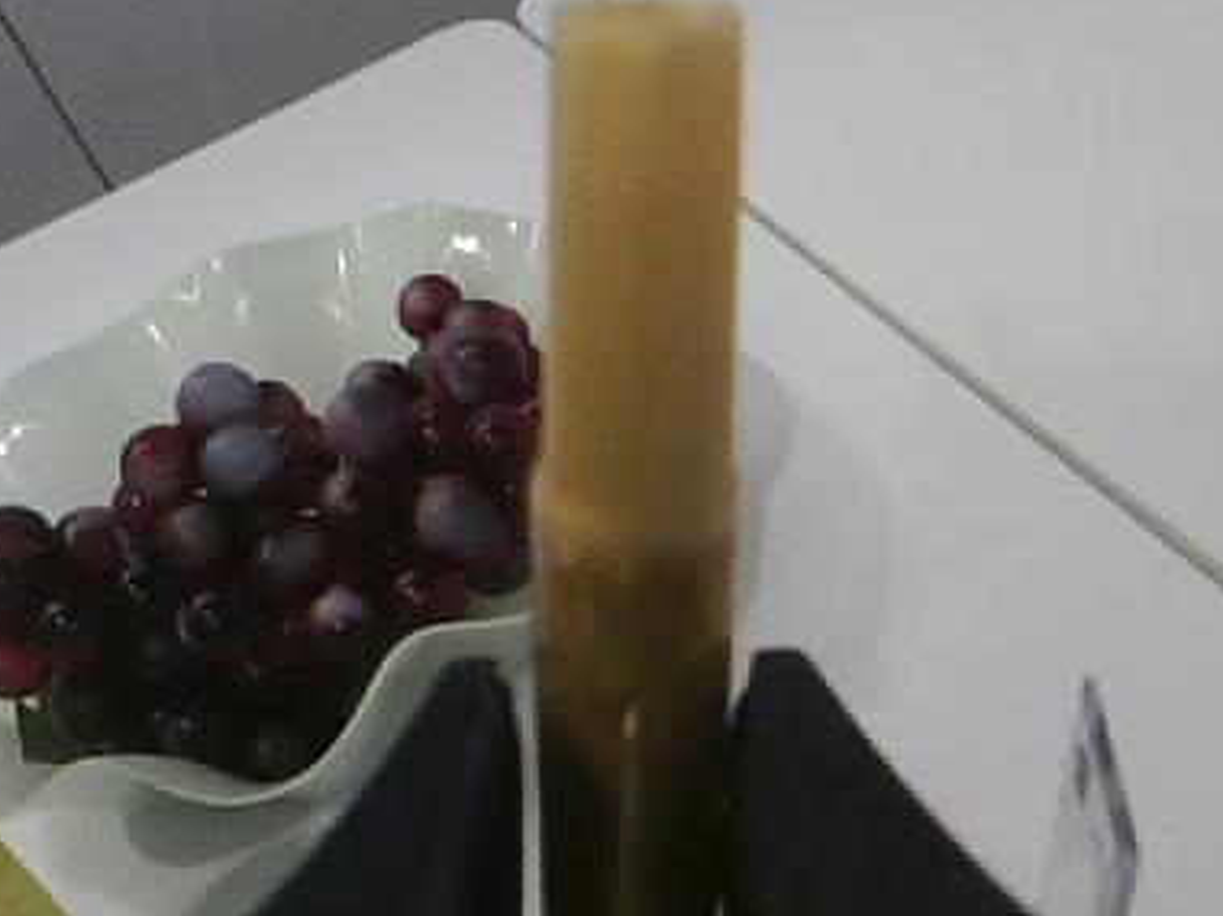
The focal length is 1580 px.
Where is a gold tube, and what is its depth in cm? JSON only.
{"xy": [643, 195], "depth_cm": 9.4}
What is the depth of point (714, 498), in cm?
10.3
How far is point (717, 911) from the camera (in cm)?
11.4
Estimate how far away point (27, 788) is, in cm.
36.2
